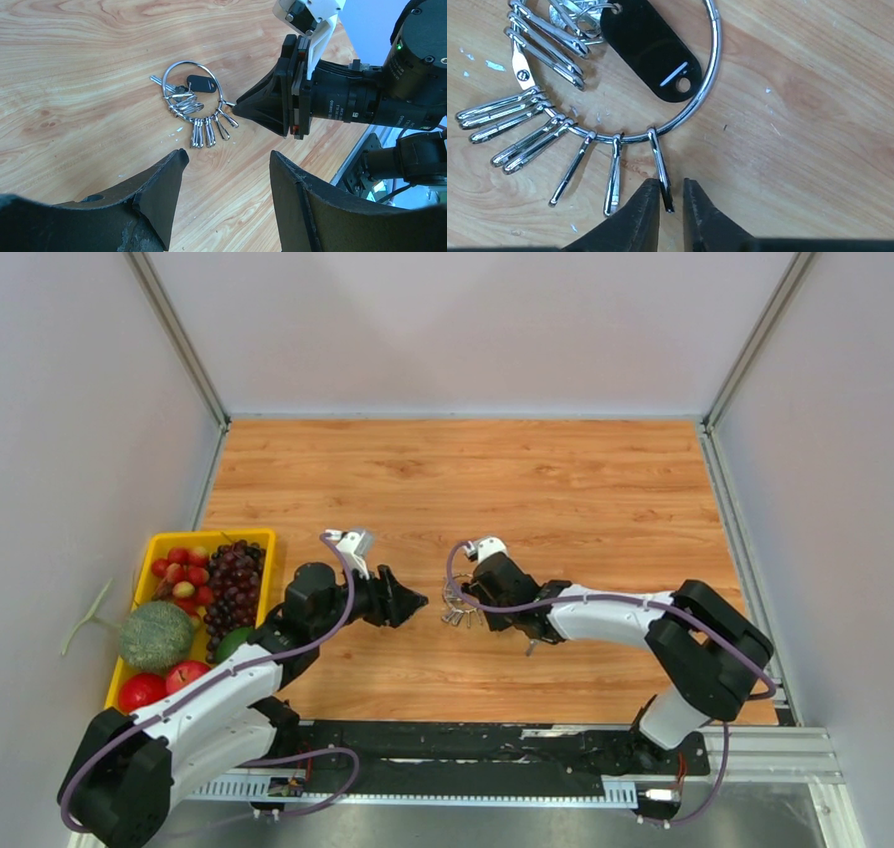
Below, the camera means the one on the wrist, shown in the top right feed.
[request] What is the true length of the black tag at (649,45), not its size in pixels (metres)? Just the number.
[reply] 0.04
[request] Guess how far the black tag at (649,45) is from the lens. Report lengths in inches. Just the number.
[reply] 5
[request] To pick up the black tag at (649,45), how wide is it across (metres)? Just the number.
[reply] 0.02
